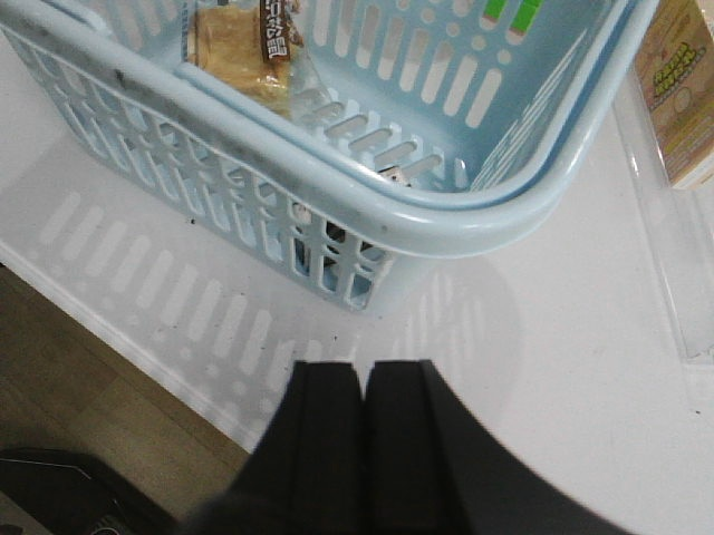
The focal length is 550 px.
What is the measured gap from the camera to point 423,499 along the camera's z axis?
2.94 inches

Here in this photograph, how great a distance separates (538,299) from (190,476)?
2.886 ft

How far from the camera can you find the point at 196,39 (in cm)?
38.4

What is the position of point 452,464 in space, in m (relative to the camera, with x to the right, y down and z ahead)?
(0.014, 0.029, 0.076)

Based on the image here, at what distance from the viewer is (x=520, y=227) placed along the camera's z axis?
19.3 cm

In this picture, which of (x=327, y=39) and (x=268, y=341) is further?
(x=327, y=39)

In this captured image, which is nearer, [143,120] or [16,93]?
[143,120]

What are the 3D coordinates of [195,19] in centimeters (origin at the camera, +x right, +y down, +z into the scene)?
(-11.1, -16.6, 39.0)

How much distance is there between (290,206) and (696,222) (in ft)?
1.126

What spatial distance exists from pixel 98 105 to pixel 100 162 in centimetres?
10.8

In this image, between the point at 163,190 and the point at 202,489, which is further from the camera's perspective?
the point at 202,489

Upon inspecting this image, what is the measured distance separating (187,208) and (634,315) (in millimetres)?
315

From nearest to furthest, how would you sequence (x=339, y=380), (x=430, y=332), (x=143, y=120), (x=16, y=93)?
1. (x=339, y=380)
2. (x=143, y=120)
3. (x=430, y=332)
4. (x=16, y=93)

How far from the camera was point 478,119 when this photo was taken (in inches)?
15.69

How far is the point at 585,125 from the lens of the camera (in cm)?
20.8

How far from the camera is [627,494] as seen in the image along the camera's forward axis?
334mm

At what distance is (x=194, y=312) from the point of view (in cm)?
35.0

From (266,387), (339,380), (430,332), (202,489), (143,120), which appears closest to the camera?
(339,380)

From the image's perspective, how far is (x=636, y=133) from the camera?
1.516 feet

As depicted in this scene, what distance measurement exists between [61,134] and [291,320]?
21.5cm

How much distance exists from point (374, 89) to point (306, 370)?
0.354 meters

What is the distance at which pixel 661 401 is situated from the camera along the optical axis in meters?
0.362

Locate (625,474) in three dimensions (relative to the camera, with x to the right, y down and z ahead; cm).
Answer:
(16.6, 13.5, 33.9)
